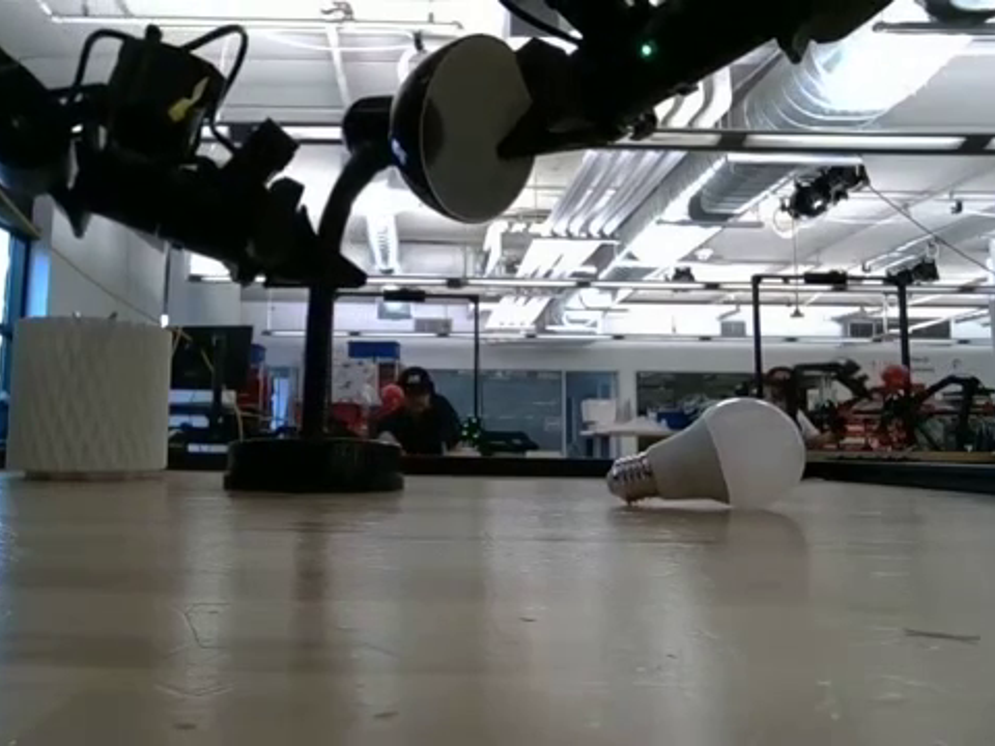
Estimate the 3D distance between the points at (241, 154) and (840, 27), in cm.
40.5
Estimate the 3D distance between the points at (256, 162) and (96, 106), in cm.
10.8
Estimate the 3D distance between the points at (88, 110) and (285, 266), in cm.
16.1
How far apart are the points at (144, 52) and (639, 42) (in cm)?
34.4
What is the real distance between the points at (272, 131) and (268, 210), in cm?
10.0
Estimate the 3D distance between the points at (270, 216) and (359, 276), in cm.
11.7
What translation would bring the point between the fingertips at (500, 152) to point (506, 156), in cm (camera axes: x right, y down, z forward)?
0.4, 0.6, -0.9
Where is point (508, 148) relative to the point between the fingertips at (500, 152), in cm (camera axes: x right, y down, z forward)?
0.5, 0.1, -1.3
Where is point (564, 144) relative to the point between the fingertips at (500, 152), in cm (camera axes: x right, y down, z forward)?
3.7, 1.6, -6.7
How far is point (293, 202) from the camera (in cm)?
43.4
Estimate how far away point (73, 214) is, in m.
0.46
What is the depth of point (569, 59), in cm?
42.9
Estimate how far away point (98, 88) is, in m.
0.45
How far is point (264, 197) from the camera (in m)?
0.43
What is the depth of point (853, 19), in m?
0.42
